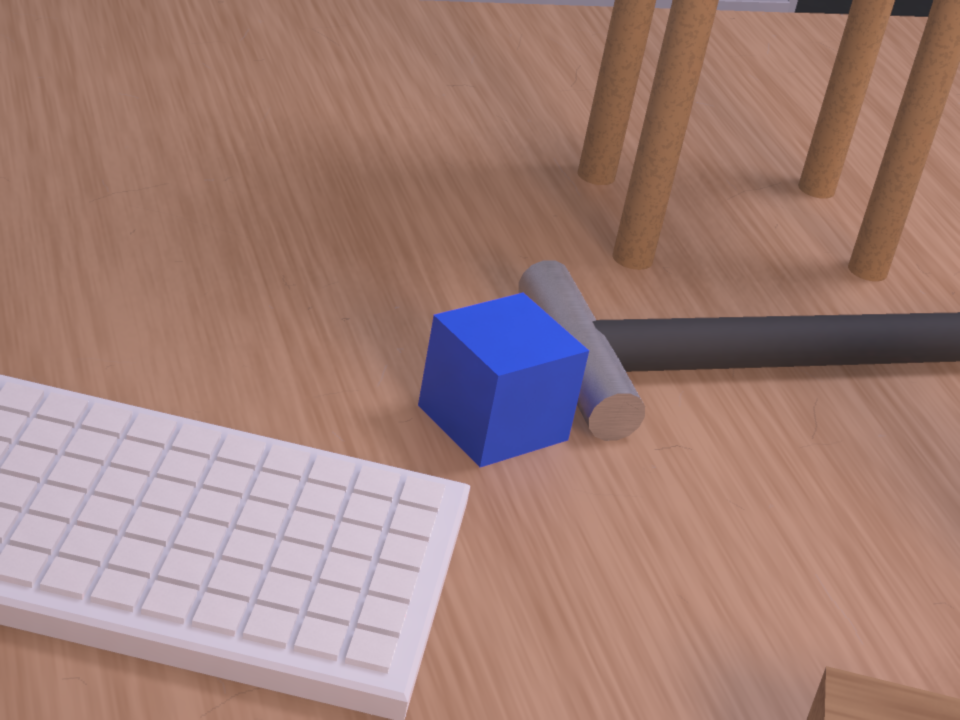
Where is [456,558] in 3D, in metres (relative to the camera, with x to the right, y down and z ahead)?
(-0.009, 0.080, 0.724)

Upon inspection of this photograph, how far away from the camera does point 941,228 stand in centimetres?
103.1

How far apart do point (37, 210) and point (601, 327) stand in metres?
0.29

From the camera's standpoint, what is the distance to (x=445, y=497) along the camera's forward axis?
0.73 metres

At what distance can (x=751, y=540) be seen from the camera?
0.77 meters

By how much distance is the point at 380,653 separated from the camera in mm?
648

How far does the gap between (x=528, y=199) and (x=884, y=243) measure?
19.2 cm

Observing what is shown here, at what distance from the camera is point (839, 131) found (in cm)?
101.4

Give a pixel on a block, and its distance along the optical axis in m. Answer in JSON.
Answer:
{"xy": [502, 378], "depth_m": 0.751}

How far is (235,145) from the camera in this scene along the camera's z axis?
3.209ft

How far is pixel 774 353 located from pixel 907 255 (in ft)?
0.57

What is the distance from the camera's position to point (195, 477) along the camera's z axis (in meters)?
0.71

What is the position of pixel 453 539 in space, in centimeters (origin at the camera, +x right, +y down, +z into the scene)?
(-1.1, 7.1, 71.4)

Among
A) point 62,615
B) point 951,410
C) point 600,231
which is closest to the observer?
point 62,615

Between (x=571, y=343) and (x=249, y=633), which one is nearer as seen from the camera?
(x=249, y=633)

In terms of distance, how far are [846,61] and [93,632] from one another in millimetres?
553

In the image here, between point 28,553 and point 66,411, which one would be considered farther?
point 66,411

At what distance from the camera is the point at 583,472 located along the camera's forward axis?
785 mm
